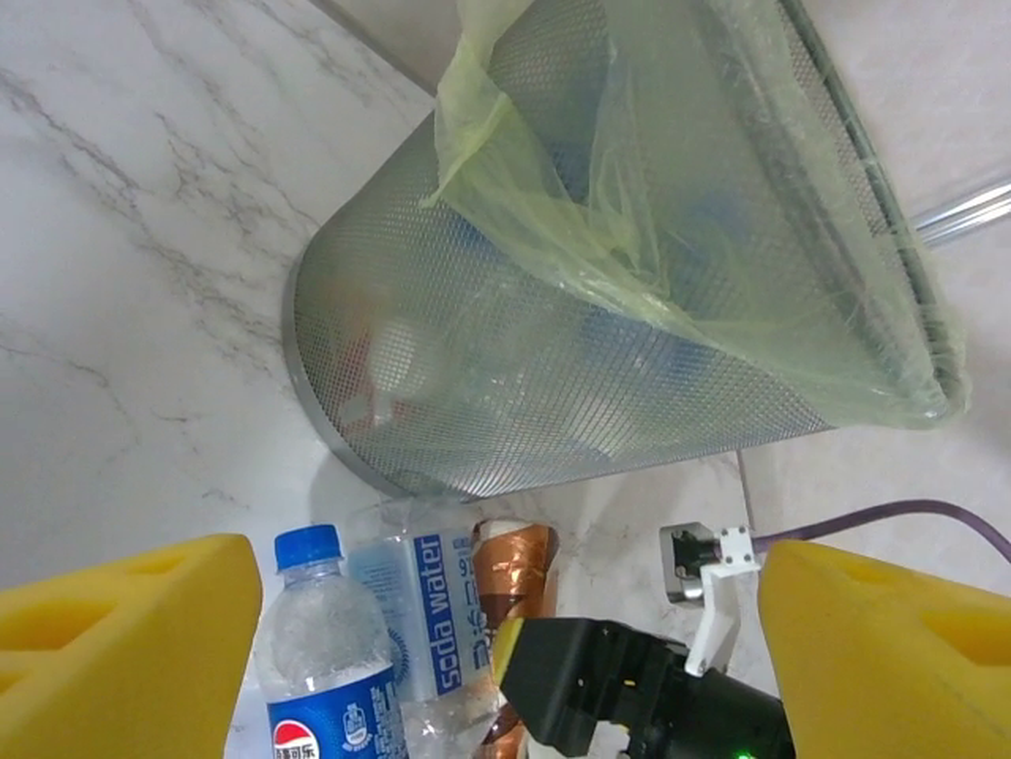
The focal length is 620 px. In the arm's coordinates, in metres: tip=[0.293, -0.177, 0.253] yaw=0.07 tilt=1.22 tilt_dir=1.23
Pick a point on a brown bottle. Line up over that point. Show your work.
Brown bottle: at (514, 573)
Where the gripper would land: (58, 656)
Error right in the image: about 0.196 m
Error up in the image: about 0.057 m
Image right, in the arm's axes = (cos(yaw), sin(yaw)) = (cos(0.07), sin(0.07)) = (0.998, 0.070)
Image up, in the arm's axes = (-sin(yaw), cos(yaw)) = (-0.070, 0.998)
Move = error right * image right + error up * image up = 0.196 * (0.998, 0.070) + 0.057 * (-0.070, 0.998) = (0.192, 0.071) m
Target = tip + move = (0.293, -0.177) + (0.192, 0.071) = (0.485, -0.106) m
Length of the move = sqrt(0.192^2 + 0.071^2) = 0.205 m
Already lined up (within 0.02 m)? 0.205 >= 0.02, so no
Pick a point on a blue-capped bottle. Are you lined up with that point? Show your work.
Blue-capped bottle: at (324, 633)
Where the gripper would land: (58, 656)
Error right in the image: about 0.089 m
Error up in the image: about 0.015 m
Image right, in the arm's axes = (cos(yaw), sin(yaw)) = (cos(0.07), sin(0.07)) = (0.998, 0.070)
Image up, in the arm's axes = (-sin(yaw), cos(yaw)) = (-0.070, 0.998)
Move = error right * image right + error up * image up = 0.089 * (0.998, 0.070) + 0.015 * (-0.070, 0.998) = (0.088, 0.021) m
Target = tip + move = (0.293, -0.177) + (0.088, 0.021) = (0.381, -0.156) m
Length of the move = sqrt(0.088^2 + 0.021^2) = 0.090 m
Lined up (within 0.02 m)? 0.090 >= 0.02, so no
